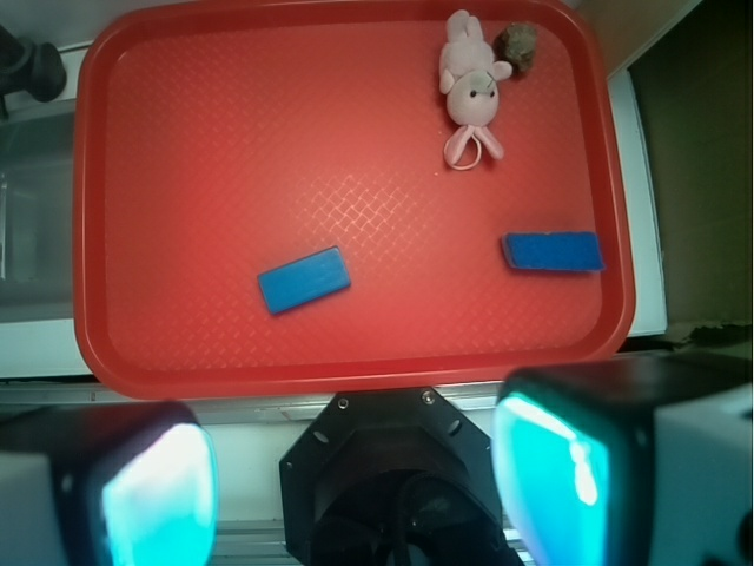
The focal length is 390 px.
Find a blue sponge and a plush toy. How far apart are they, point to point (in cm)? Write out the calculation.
Blue sponge: pixel (559, 250), depth: about 29.9 cm
Plush toy: pixel (469, 70), depth: about 29.7 cm
Difference in the image plane: about 15.8 cm
Depth difference = 29.9 - 29.7 = 0.2 cm
Distance = sqrt(difference in the image plane^2 + depth difference^2) = sqrt(15.8^2 + 0.2^2) = 15.8 cm
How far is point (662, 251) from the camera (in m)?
0.311
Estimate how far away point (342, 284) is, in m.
0.295
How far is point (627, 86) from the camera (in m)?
0.322
